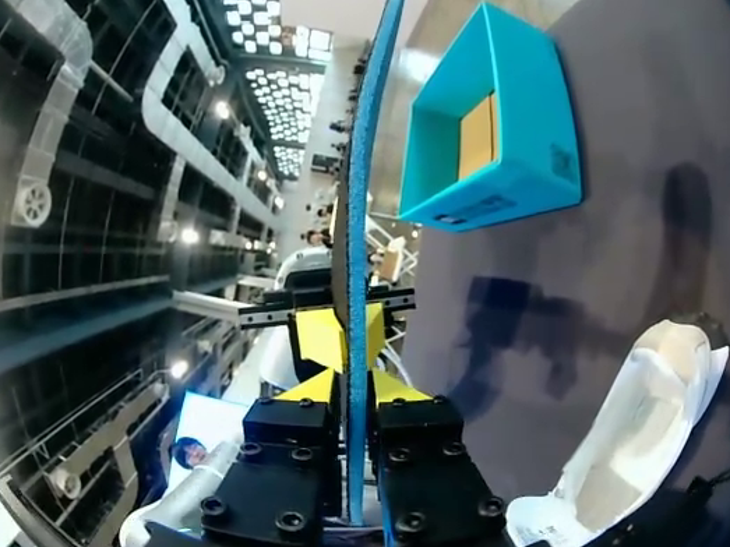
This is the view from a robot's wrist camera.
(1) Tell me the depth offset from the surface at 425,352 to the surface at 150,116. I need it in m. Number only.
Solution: 2.84
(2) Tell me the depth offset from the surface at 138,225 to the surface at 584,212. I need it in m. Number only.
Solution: -4.05
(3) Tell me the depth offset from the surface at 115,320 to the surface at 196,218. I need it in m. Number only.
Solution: 2.21
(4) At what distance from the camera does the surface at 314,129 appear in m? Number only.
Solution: 6.47
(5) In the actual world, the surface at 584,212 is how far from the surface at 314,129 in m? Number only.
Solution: 7.23
